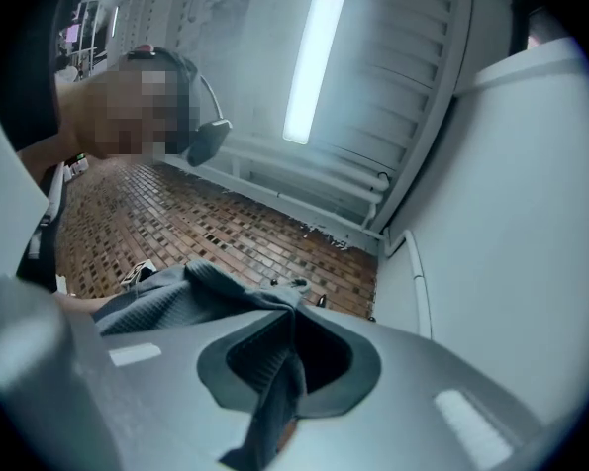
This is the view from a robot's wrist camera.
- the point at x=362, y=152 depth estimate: 45.4 inches
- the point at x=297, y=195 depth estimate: 66.6 inches
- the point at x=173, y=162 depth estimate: 70.0 inches
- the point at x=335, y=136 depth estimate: 46.1 inches
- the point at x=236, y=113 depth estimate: 46.5 inches
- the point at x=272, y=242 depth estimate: 41.0 inches
